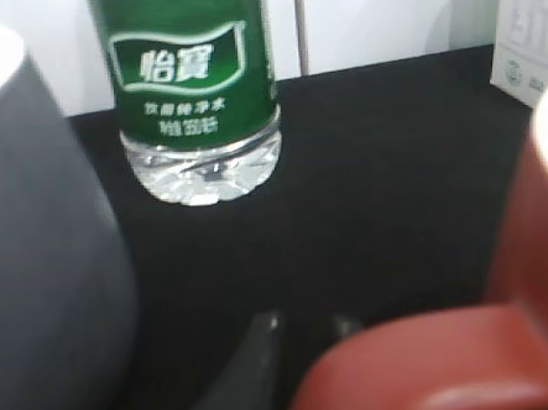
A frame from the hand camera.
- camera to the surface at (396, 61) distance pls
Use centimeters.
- Approx. 30.9 centimeters
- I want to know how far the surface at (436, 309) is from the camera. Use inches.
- Approx. 6.5 inches
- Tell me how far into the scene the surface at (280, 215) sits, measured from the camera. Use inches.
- Approx. 8.2 inches
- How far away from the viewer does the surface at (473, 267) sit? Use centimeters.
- Approx. 17.7 centimeters
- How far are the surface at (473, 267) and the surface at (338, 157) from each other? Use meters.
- Approx. 0.077 meters
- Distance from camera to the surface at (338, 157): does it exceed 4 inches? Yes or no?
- Yes
